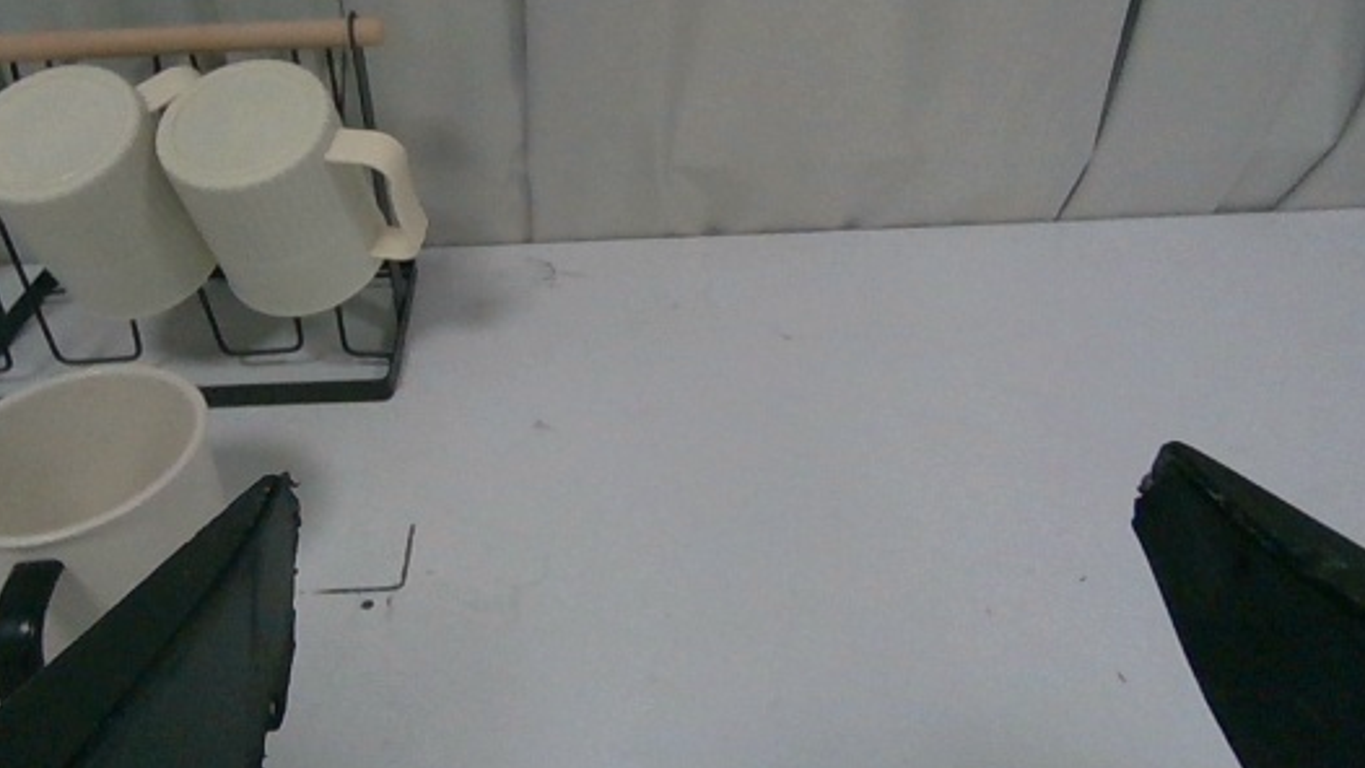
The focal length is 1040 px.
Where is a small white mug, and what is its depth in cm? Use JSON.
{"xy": [86, 470], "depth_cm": 40.1}
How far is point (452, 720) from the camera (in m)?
0.366
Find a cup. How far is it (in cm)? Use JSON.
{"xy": [265, 169], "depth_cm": 41.6}
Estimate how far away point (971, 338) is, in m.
0.554
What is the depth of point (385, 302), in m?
0.583
